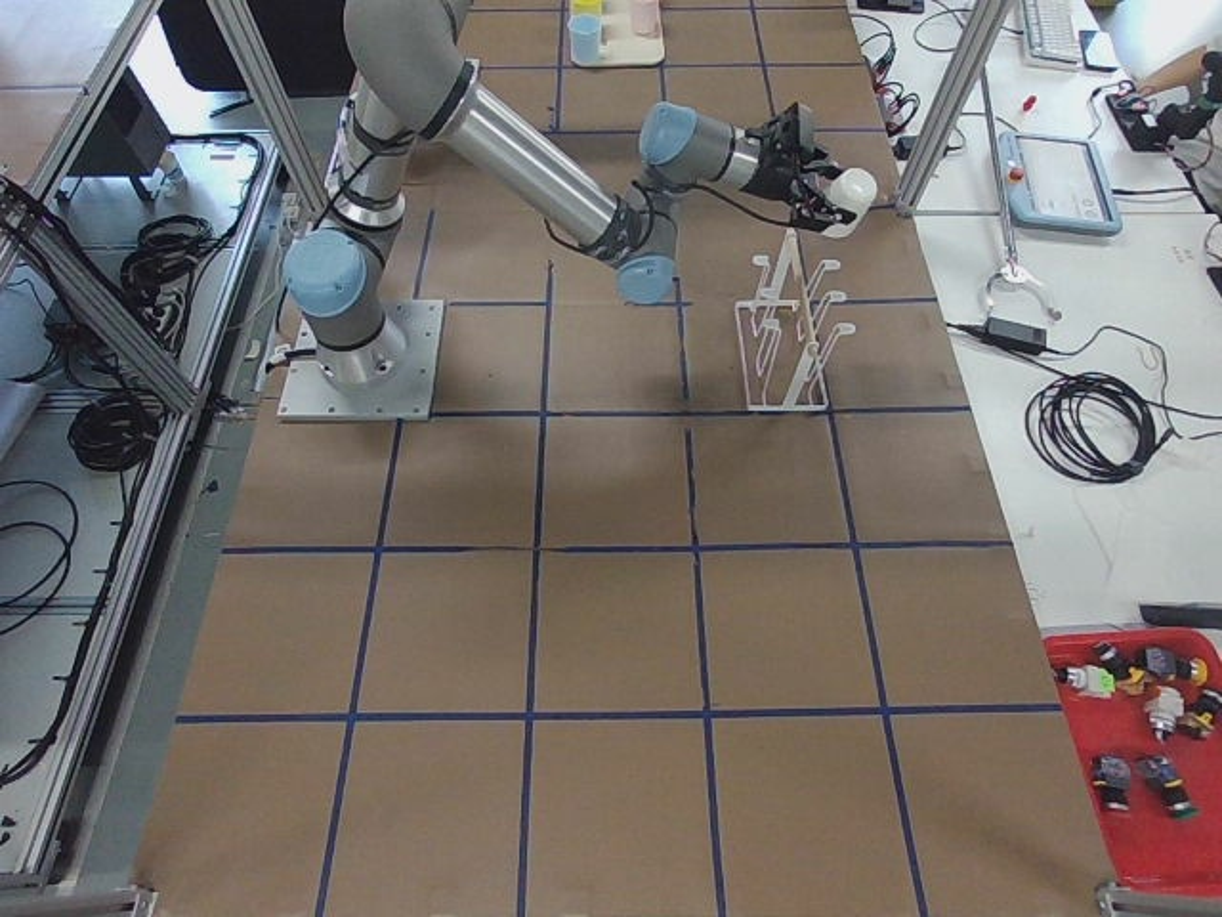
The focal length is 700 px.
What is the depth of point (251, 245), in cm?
228.1
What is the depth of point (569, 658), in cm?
98.3
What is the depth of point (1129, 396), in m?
1.258
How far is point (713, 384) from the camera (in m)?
1.204
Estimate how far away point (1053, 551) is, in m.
1.130
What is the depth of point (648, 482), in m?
1.116
